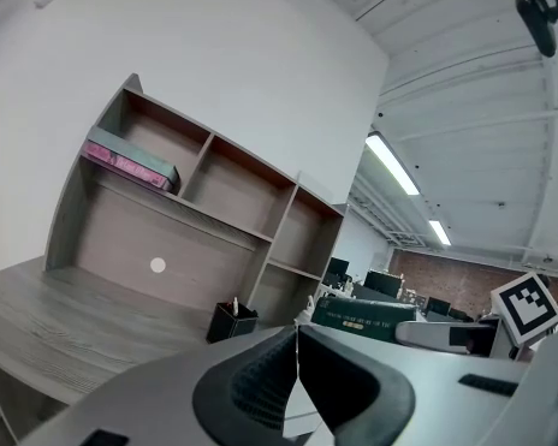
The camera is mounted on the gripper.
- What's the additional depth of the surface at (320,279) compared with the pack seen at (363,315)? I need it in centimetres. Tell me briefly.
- The gap is 46.8 centimeters.
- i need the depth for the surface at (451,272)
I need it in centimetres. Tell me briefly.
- Roughly 356.0 centimeters.
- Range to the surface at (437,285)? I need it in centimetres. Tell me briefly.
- Roughly 375.1 centimeters.
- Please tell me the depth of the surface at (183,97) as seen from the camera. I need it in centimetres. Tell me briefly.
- That's 54.9 centimeters.
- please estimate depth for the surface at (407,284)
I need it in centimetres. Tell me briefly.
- I'd say 444.8 centimeters.
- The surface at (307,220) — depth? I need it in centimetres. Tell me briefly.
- The surface at (307,220) sits about 78.5 centimeters away.
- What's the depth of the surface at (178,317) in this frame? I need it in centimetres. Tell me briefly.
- Roughly 48.1 centimeters.
